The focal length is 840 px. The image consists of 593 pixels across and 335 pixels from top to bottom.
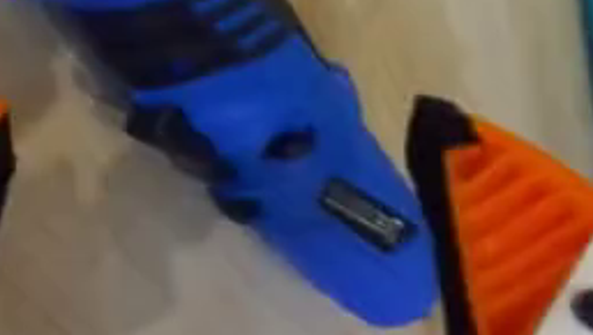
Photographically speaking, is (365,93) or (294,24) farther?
(365,93)

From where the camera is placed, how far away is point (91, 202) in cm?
22.8

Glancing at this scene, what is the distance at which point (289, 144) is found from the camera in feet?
0.739

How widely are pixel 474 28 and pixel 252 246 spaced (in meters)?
0.140

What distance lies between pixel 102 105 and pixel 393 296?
0.381 ft

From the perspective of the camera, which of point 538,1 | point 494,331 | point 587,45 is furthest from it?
point 587,45

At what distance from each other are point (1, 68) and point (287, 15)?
7.2cm

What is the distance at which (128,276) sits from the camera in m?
0.247

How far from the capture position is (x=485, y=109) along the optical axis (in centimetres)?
38.4

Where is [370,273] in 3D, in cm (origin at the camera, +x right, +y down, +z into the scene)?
(2.2, 3.2, 26.7)

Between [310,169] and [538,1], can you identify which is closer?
[310,169]

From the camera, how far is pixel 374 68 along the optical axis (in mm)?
311

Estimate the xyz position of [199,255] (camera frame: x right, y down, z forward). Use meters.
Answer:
(-0.031, 0.028, 0.268)

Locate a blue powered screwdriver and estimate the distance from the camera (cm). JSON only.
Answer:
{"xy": [218, 84], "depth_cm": 19.9}

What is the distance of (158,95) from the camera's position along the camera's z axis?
0.196m

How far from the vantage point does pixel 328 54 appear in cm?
28.7

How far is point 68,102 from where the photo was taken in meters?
0.211
